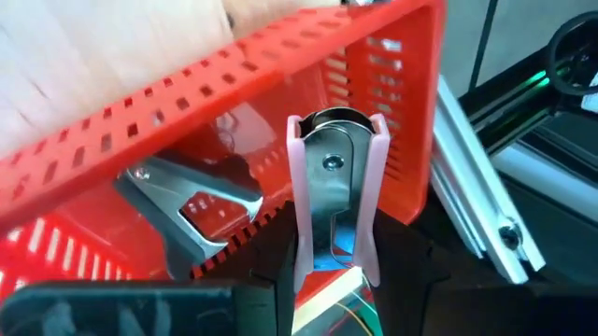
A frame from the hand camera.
Q: The spot at x=574, y=236 or the pink staple remover at x=333, y=177: which one is farther away from the camera? Use a full sentence.
A: Comparing the pink staple remover at x=333, y=177 and the spot at x=574, y=236, the more distant object is the spot at x=574, y=236.
Q: Is the spot at x=347, y=247 nearer the camera than the spot at x=555, y=166, or is it the reverse? Use a full sentence.
A: Between the spot at x=347, y=247 and the spot at x=555, y=166, the lens is nearest to the spot at x=347, y=247.
Q: Depth estimate for the red basket at x=140, y=103, please. (Unit: inches) Use a full sentence.
A: The camera sees the red basket at x=140, y=103 at a depth of 3.6 inches.
Q: Hey, which is nearer the camera, the spot at x=427, y=245 or the spot at x=176, y=213? Use a full sentence.
A: Between the spot at x=176, y=213 and the spot at x=427, y=245, the nearer to the camera turns out to be the spot at x=427, y=245.
